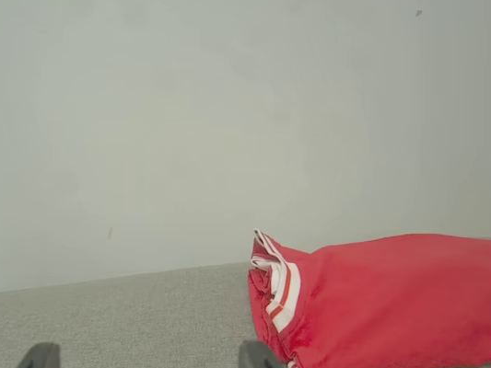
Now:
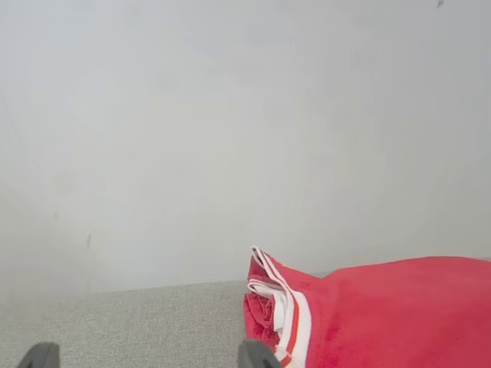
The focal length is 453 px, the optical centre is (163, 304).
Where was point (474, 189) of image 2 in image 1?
[455, 177]
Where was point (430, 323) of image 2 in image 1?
[397, 282]
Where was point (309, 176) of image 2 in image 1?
[305, 168]
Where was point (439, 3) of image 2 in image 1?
[416, 12]
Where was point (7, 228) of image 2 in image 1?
[36, 222]
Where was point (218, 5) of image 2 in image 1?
[221, 20]
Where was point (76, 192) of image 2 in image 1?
[97, 188]
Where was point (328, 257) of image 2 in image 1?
[324, 241]
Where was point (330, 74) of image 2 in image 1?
[321, 77]
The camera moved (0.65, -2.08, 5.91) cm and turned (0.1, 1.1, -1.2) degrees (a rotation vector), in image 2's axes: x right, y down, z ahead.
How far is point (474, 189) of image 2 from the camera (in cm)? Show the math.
Match in image 1: (455, 177)
Lens distortion: too large to triangulate
Estimated depth ≈ 46.9 cm
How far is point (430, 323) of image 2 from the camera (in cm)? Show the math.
Match in image 1: (397, 282)
Lens distortion: small
Without the rotation = (397, 282) rotated by (-0.1, -1.1, 1.2) degrees = (386, 288)
Disparity in x = 386 − 430 = -44 px
Pixels from centre = 386 − 163 = 223 px
Depth = (focal length × move right − pixels from centre × move ahead) ÷ disparity = (453 × 0.65 − 223 × 5.91) ÷ (-44) = (294.45 − 1317.93) ÷ (-44) = -1023.48 ÷ (-44) = 23.3 cm
